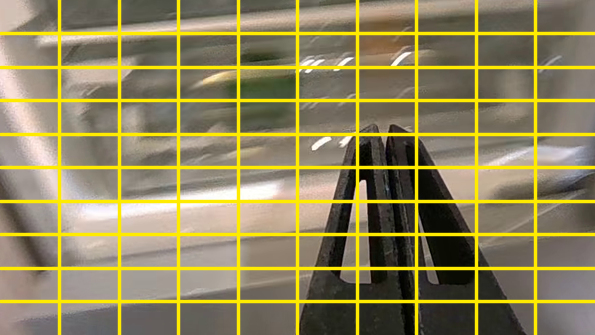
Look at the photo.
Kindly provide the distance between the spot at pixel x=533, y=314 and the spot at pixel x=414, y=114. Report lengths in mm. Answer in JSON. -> {"answer_mm": 276}
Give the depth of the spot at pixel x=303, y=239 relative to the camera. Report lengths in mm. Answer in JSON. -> {"answer_mm": 501}
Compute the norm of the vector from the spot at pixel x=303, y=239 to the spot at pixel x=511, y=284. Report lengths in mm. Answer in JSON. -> {"answer_mm": 250}
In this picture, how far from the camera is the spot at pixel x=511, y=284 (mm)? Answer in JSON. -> {"answer_mm": 526}
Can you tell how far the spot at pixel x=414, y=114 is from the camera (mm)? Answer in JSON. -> {"answer_mm": 513}
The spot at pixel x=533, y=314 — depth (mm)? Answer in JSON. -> {"answer_mm": 530}
